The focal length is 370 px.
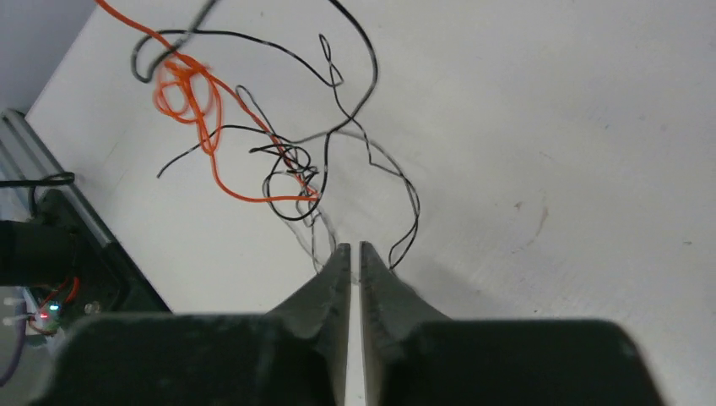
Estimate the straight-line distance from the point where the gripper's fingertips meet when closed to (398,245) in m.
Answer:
0.110

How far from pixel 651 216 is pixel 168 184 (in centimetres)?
38.6

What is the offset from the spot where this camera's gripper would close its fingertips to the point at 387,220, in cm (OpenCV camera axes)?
(2.2, -0.8, 11.3)

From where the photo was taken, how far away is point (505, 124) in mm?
246

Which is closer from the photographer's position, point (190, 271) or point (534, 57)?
point (534, 57)

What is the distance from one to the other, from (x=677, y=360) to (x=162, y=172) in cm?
41.9

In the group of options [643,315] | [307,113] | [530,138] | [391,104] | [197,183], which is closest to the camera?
[643,315]

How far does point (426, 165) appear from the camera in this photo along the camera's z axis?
10.26 inches

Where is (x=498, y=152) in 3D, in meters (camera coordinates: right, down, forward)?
(0.094, -0.036, 0.243)

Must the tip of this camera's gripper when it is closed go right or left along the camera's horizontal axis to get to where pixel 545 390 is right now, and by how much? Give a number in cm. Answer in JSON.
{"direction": "right", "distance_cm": 1.6}

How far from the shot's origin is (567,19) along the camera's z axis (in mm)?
245

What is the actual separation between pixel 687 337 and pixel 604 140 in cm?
11.4

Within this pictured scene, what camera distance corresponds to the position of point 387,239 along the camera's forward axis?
0.259 metres

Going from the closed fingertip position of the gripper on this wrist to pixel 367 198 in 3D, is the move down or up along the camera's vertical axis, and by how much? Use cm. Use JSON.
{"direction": "up", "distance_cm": 2.4}

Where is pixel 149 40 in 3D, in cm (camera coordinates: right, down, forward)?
(-24.8, -19.6, 42.7)

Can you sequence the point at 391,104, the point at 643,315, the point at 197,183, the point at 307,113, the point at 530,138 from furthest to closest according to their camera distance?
the point at 197,183 > the point at 307,113 > the point at 391,104 > the point at 530,138 > the point at 643,315

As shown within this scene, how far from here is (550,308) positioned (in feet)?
0.693

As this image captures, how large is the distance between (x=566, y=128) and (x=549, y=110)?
0.017 m

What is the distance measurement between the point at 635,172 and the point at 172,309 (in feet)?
1.188

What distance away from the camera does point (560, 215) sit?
221 millimetres

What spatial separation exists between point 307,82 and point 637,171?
0.250 meters

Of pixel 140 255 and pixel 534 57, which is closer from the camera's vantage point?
pixel 534 57

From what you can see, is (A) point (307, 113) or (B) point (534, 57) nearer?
(B) point (534, 57)

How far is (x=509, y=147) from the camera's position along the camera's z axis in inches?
9.49

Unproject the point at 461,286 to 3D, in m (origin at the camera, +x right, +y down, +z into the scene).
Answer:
(0.066, 0.051, 0.233)

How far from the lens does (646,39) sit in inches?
8.83

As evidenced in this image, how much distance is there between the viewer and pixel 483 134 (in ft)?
0.821
